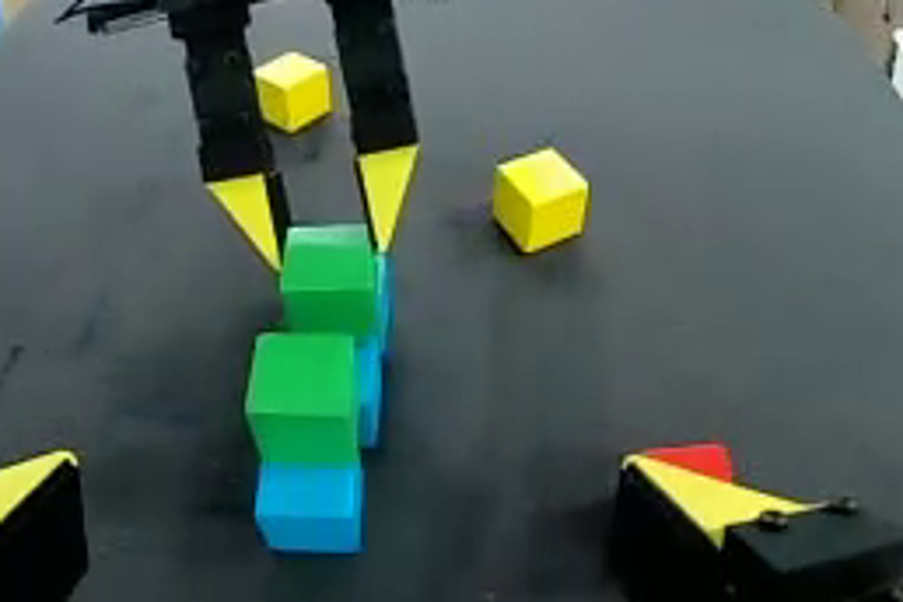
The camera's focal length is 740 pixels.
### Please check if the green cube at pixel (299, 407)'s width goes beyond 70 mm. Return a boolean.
False

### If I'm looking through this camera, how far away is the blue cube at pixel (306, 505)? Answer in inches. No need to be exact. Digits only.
8

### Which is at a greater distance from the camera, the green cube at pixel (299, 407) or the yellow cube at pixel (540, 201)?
yellow cube

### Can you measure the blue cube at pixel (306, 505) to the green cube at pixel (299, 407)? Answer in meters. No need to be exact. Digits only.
0.03

